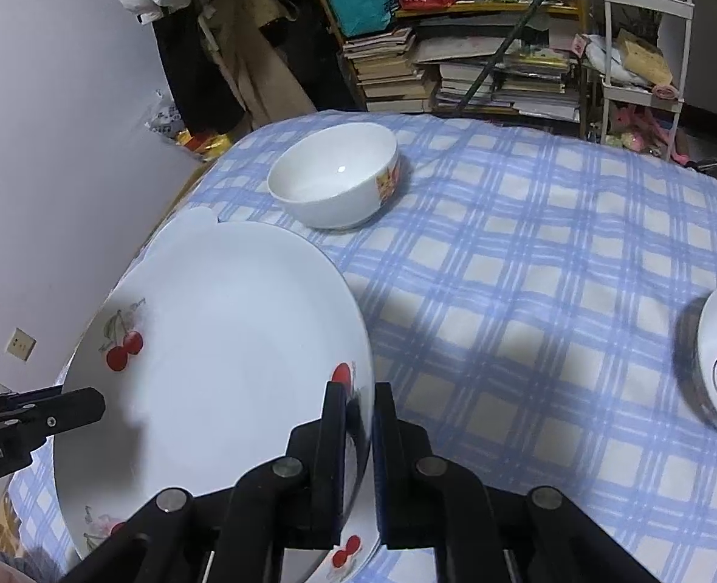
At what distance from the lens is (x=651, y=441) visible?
0.182 meters

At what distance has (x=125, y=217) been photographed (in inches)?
43.26

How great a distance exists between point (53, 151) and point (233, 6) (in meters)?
0.694

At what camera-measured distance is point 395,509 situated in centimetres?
6.8

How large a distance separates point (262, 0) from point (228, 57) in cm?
20.3

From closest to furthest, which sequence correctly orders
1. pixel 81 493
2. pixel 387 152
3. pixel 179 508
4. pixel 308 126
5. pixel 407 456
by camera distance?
pixel 179 508, pixel 407 456, pixel 81 493, pixel 387 152, pixel 308 126

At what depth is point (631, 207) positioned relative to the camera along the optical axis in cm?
27.9

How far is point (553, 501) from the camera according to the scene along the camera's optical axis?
0.200 ft

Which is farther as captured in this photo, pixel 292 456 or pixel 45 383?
pixel 45 383

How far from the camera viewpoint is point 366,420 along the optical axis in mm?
105

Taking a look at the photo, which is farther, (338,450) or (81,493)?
(81,493)

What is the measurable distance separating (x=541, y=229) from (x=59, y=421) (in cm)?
37.4

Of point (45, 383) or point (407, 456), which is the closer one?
point (407, 456)

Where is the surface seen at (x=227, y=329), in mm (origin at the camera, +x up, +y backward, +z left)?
(-19, -178, 65)

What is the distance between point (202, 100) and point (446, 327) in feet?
3.466

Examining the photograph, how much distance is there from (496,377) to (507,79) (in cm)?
96.3

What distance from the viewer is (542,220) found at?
1.011 feet

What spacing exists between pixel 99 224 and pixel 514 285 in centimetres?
125.4

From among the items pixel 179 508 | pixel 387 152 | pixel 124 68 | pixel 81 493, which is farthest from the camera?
pixel 124 68

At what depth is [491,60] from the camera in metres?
0.753

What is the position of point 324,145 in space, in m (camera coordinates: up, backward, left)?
(0.163, -0.396, 0.038)

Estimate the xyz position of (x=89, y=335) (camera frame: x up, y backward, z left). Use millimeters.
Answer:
(-26, -180, 160)

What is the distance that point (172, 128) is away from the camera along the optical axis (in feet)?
3.346
